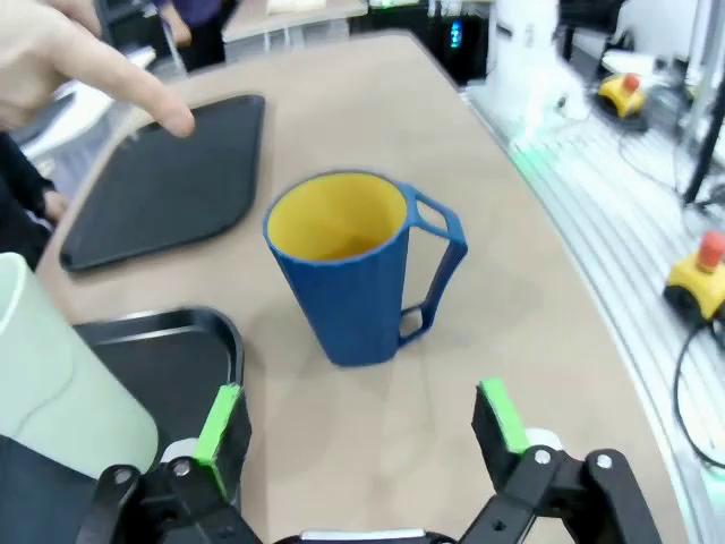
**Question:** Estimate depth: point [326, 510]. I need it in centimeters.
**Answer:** 22.0 centimeters

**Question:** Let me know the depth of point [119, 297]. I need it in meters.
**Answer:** 0.360 meters

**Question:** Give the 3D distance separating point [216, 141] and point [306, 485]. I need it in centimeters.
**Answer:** 47.1 centimeters

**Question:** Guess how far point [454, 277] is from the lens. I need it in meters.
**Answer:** 0.327 meters

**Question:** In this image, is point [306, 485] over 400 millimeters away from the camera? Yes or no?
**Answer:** No

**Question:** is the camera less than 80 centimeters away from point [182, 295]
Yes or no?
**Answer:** Yes

